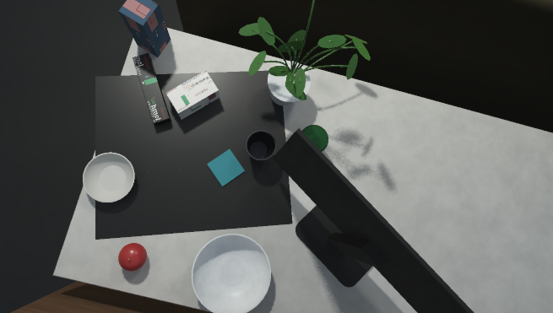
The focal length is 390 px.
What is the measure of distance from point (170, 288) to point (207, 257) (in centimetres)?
12.1

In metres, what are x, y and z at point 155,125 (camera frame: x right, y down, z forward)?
(-0.325, -0.084, 1.030)

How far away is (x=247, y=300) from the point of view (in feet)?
3.23

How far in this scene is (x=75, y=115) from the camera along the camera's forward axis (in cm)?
170.8

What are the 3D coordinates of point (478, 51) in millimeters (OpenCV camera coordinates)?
(676, -351, 1296)

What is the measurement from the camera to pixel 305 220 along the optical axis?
1.05m

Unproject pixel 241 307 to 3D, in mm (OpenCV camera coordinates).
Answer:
(-88, 374, 972)

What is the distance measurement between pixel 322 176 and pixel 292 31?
2.955 feet

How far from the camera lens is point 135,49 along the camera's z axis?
3.487ft

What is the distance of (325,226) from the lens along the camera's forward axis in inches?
41.37

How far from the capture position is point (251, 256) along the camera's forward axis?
3.333 feet

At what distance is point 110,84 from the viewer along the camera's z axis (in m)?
1.04

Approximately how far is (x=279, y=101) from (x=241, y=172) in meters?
0.22

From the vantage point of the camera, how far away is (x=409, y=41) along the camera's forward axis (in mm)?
1334

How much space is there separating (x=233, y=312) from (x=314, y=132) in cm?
48.5

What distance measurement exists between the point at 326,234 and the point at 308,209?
81 mm

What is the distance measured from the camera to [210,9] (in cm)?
143.4

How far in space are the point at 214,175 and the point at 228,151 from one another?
0.07 m
